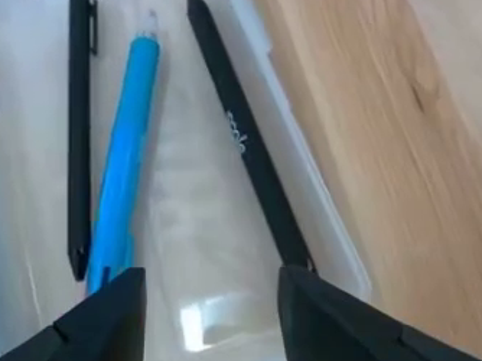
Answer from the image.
Someone directly in front of the camera, looking back at it, wants to face the blue pen @ 123,161. Should they turn right or left? right
Would swinging the camera left bring the black pen @ 78,124 closer to the middle of the image? yes
Quick one, camera's view: which side of the black pen @ 78,124 is closer to the gripper, right or left? right
